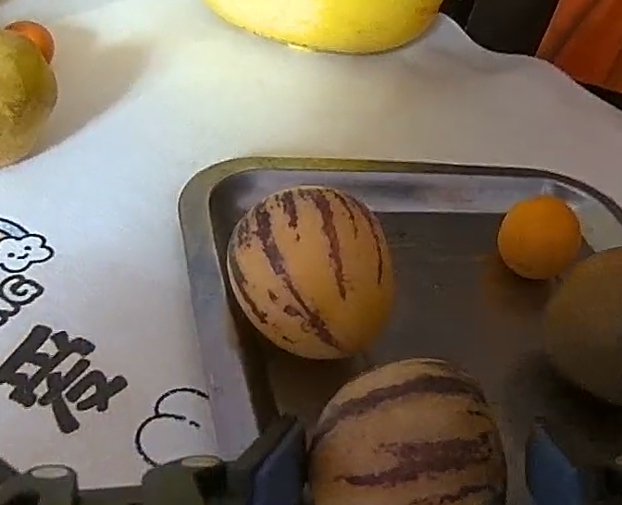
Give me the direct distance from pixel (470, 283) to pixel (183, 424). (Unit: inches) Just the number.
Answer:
5.1
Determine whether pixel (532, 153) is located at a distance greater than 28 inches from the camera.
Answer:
no
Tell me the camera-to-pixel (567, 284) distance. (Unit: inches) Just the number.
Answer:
8.8
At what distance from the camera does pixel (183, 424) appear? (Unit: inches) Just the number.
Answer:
7.4
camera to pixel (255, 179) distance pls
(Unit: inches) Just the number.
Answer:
10.8
